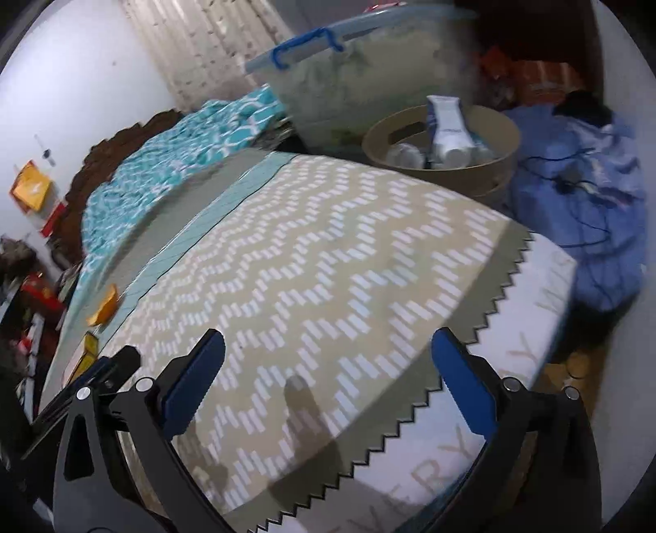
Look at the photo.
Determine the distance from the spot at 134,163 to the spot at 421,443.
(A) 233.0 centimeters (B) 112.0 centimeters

A

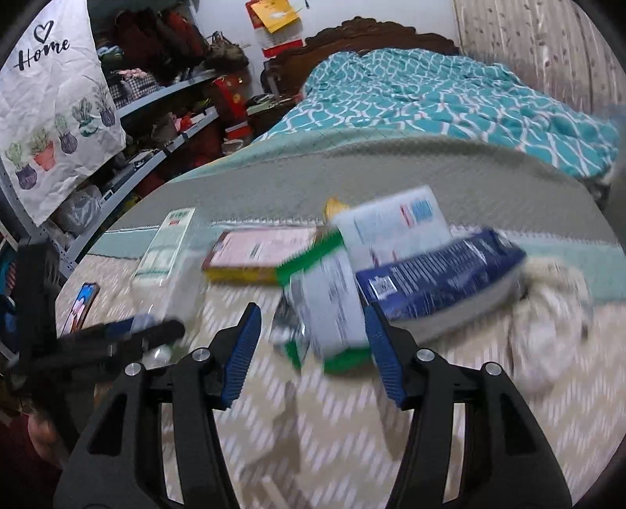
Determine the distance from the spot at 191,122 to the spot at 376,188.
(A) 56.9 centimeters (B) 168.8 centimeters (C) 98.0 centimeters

B

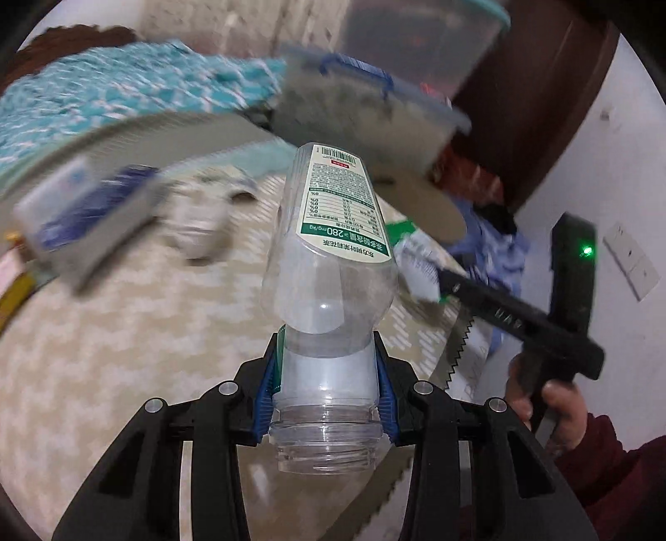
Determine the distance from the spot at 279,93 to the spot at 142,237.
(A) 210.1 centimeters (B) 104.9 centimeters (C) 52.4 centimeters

C

